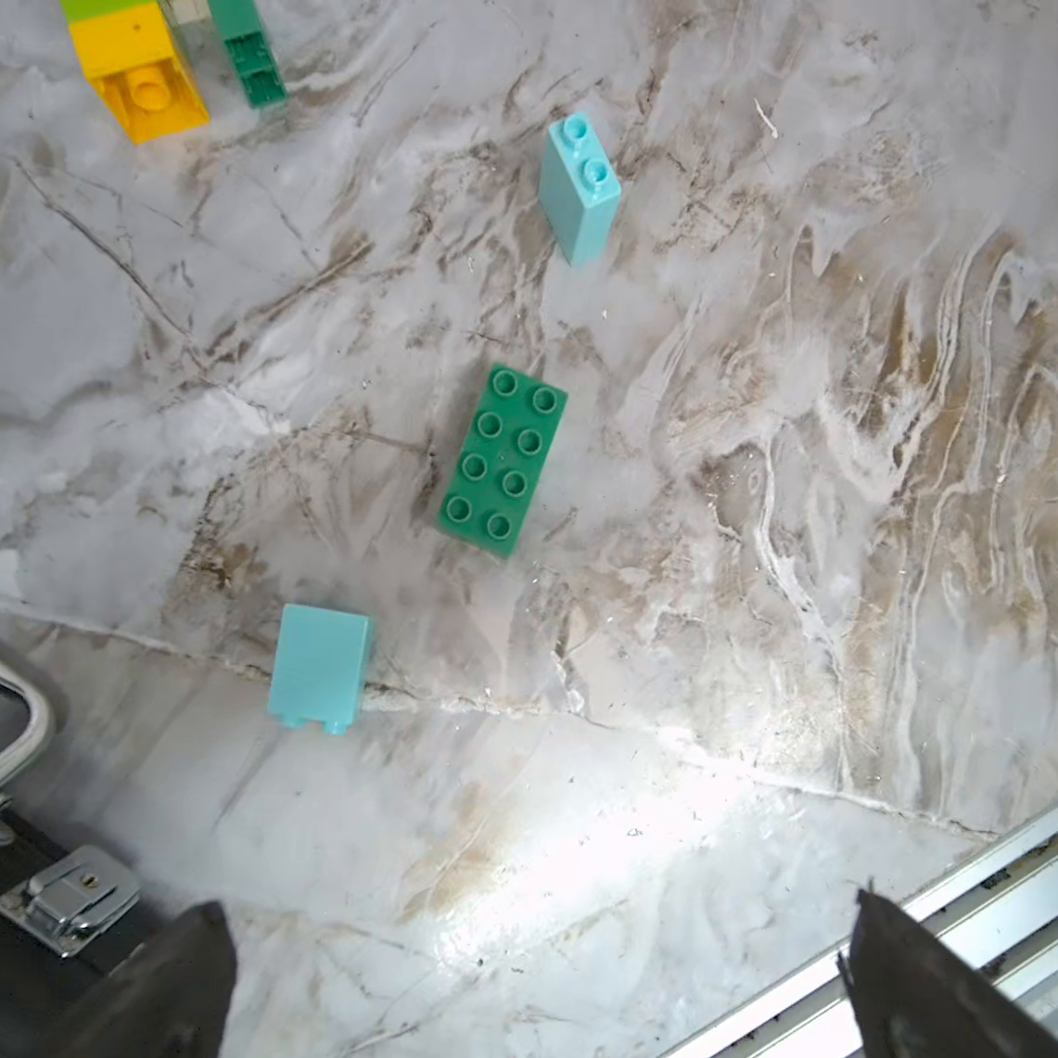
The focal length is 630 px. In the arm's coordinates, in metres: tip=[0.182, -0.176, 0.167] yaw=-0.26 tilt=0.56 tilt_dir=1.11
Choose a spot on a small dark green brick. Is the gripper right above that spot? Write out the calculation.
Small dark green brick: at (497, 469)
Going straight down, the gripper lands at: (492, 746)
Error right in the picture: about 0.001 m
Error up in the picture: about 0.101 m
Picture right, in the arm's axes = (cos(yaw), sin(yaw)) = (cos(-0.26), sin(-0.26)) = (0.966, -0.257)
Picture up, in the arm's axes = (-sin(yaw), cos(yaw)) = (0.257, 0.966)
Move = error right * picture right + error up * picture up = 0.001 * (0.966, -0.257) + 0.101 * (0.257, 0.966) = (0.027, 0.097) m
Goal = tip + move = (0.182, -0.176) + (0.027, 0.097) = (0.209, -0.079) m
Distance to move = sqrt(0.027^2 + 0.097^2) = 0.101 m
Lined up (within 0.02 m)? 0.101 >= 0.02, so no
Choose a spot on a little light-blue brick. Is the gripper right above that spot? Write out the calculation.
Little light-blue brick: at (578, 183)
Going straight down, the gripper lands at: (492, 746)
Error right in the picture: about 0.030 m
Error up in the picture: about 0.196 m
Picture right, in the arm's axes = (cos(yaw), sin(yaw)) = (cos(-0.26), sin(-0.26)) = (0.966, -0.257)
Picture up, in the arm's axes = (-sin(yaw), cos(yaw)) = (0.257, 0.966)
Move = error right * picture right + error up * picture up = 0.030 * (0.966, -0.257) + 0.196 * (0.257, 0.966) = (0.079, 0.182) m
Goal = tip + move = (0.182, -0.176) + (0.079, 0.182) = (0.261, 0.006) m
Distance to move = sqrt(0.079^2 + 0.182^2) = 0.198 m
Lined up (within 0.02 m)? 0.198 >= 0.02, so no
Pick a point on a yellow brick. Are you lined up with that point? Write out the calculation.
Yellow brick: at (133, 63)
Going straight down, the gripper lands at: (492, 746)
Error right in the picture: about -0.128 m
Error up in the picture: about 0.231 m
Picture right, in the arm's axes = (cos(yaw), sin(yaw)) = (cos(-0.26), sin(-0.26)) = (0.966, -0.257)
Picture up, in the arm's axes = (-sin(yaw), cos(yaw)) = (0.257, 0.966)
Move = error right * picture right + error up * picture up = -0.128 * (0.966, -0.257) + 0.231 * (0.257, 0.966) = (-0.064, 0.256) m
Goal = tip + move = (0.182, -0.176) + (-0.064, 0.256) = (0.118, 0.080) m
Distance to move = sqrt((-0.064)^2 + 0.256^2) = 0.264 m
Lined up (within 0.02 m)? 0.264 >= 0.02, so no
